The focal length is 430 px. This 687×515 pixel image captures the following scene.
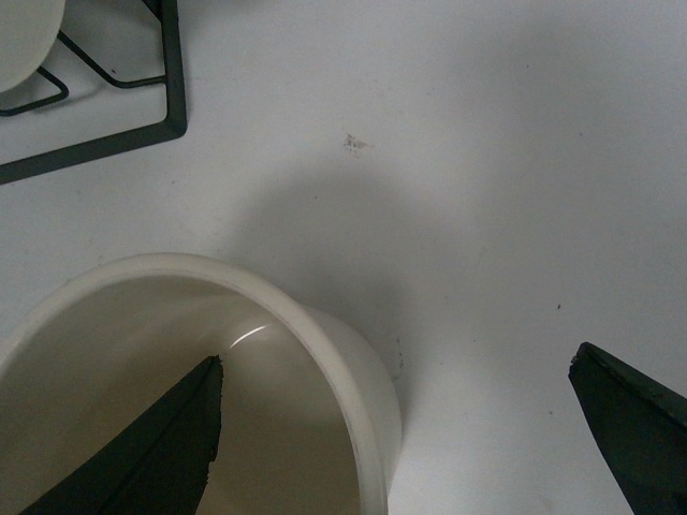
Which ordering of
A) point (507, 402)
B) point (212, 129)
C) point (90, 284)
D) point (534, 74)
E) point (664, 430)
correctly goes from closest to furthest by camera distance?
point (664, 430) < point (90, 284) < point (507, 402) < point (534, 74) < point (212, 129)

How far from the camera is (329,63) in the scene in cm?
19.0

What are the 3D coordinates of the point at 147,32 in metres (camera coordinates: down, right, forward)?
(-0.112, -0.096, 0.207)

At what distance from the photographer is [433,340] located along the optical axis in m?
0.158

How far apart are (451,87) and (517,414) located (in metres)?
0.130

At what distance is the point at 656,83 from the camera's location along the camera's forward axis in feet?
0.530

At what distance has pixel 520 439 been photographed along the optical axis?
5.75 inches

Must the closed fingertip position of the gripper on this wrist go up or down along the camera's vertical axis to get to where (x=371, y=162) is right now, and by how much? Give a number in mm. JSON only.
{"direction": "up", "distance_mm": 64}

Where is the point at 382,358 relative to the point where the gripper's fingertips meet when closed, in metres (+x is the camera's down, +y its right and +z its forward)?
(0.014, 0.007, 0.060)

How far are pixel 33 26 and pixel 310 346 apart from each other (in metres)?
0.138

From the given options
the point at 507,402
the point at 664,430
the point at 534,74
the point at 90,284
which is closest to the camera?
the point at 664,430

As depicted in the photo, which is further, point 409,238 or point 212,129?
point 212,129

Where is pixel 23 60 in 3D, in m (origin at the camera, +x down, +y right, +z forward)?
(-0.066, -0.105, 0.139)

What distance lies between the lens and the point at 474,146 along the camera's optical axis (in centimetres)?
17.0

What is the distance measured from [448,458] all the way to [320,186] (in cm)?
11.5

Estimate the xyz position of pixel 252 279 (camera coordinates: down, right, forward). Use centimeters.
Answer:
(0.3, -1.8, 8.5)

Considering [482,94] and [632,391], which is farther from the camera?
[482,94]

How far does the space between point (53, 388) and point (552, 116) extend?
18.9 cm

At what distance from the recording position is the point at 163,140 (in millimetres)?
197

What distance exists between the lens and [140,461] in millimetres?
67

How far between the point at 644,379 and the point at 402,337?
0.282 ft

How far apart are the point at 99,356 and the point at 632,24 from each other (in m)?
0.224

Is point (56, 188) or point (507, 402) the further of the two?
point (56, 188)

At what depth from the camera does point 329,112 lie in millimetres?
185

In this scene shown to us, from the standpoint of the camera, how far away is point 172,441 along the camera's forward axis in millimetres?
75

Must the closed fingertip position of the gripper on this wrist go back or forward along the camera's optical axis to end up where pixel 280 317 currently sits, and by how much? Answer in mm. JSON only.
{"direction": "back", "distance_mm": 19}

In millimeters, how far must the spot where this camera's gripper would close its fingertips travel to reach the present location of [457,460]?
74
